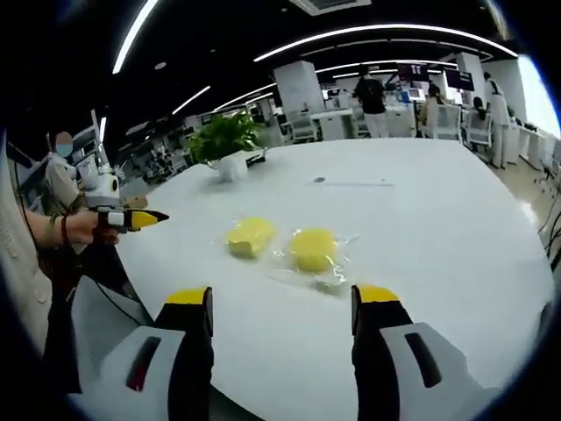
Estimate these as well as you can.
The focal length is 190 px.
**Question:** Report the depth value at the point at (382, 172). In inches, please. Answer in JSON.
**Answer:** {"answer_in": 21.4}

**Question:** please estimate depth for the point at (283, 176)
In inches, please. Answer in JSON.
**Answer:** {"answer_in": 28.9}

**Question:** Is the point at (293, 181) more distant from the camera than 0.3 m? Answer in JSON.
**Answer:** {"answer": true}

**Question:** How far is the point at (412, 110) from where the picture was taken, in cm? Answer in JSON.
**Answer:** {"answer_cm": 237.6}

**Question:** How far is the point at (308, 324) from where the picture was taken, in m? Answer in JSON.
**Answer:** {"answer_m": 0.217}

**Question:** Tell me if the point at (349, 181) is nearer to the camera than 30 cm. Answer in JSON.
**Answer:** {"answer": false}

